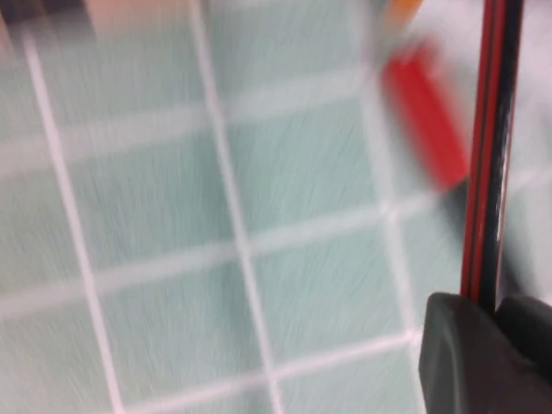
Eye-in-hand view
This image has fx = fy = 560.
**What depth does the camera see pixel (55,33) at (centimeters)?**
16.9 centimeters.

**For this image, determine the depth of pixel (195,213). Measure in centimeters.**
18.0 centimeters.

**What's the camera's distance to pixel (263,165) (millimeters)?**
182 millimeters.

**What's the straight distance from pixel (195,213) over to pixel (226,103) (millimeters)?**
36 millimeters.

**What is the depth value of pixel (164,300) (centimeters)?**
18.0 centimeters.

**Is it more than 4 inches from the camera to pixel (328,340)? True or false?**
True.

